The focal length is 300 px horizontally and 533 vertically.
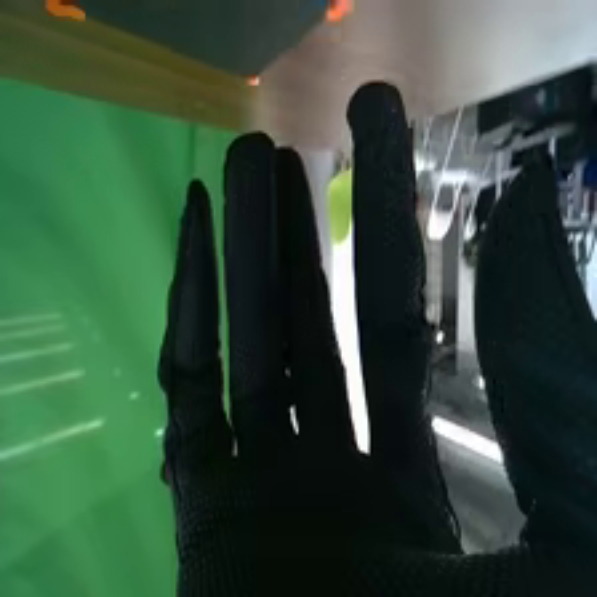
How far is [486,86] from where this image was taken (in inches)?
13.02

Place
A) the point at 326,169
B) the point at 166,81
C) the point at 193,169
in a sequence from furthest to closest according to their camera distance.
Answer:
1. the point at 326,169
2. the point at 193,169
3. the point at 166,81

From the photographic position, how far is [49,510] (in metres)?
0.97

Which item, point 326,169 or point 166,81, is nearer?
point 166,81

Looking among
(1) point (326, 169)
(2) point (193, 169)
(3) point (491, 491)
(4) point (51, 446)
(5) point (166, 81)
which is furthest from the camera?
(3) point (491, 491)

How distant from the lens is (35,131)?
2.959 ft

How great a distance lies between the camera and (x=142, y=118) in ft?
3.55

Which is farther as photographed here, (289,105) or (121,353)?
(121,353)

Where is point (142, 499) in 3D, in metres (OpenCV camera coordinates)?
(-0.622, 0.448, 1.172)

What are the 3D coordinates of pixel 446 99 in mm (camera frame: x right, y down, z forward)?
(174, -133, 358)

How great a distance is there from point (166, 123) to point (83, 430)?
2.231 feet

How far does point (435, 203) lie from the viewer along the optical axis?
3313 millimetres

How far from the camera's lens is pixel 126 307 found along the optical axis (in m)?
1.09

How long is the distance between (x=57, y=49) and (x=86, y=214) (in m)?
0.91

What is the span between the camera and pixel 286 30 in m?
0.24

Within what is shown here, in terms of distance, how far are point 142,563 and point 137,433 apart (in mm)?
299

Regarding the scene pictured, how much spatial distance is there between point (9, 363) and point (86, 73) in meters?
0.93

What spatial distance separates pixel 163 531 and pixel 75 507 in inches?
12.88

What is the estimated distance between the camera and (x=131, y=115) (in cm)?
105.9

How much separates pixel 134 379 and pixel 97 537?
33.2 centimetres

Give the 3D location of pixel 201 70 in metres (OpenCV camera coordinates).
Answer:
(-0.096, -0.122, 0.289)

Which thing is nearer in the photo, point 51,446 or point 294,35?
point 294,35

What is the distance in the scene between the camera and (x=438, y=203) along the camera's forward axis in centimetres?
332.6
